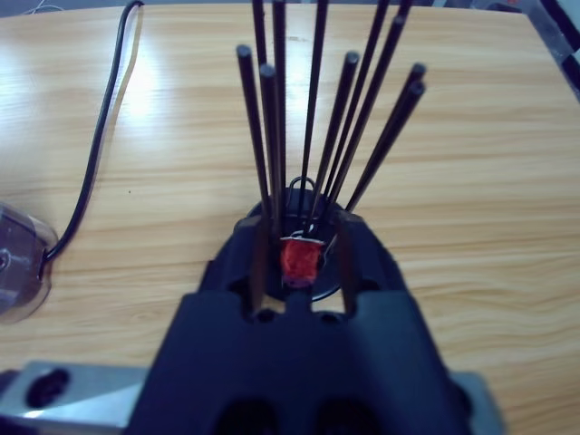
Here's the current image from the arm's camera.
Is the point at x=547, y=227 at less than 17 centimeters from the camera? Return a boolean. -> false
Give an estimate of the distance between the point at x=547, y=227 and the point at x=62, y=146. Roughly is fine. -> Looks like 52 centimeters.
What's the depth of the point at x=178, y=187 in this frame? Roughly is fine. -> It's 27 centimeters away.
